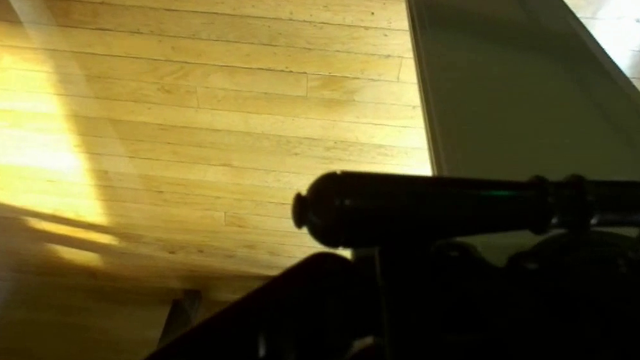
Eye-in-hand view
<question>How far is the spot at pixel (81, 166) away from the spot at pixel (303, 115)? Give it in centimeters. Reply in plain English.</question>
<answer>The actual distance between the spot at pixel (81, 166) and the spot at pixel (303, 115) is close to 76.7 cm.</answer>
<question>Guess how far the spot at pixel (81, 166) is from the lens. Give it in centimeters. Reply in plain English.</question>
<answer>In this image, the depth of the spot at pixel (81, 166) is roughly 151.5 cm.</answer>
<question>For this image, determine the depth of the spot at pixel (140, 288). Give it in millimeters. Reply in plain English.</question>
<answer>The z-distance from the camera to the spot at pixel (140, 288) is 1965 mm.</answer>
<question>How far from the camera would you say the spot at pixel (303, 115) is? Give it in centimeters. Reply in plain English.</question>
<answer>The range from the camera to the spot at pixel (303, 115) is 130.7 cm.</answer>
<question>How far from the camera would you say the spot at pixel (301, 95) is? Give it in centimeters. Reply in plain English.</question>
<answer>In this image, the depth of the spot at pixel (301, 95) is roughly 126.1 cm.</answer>
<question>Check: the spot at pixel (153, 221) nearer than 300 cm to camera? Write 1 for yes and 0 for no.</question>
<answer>1</answer>
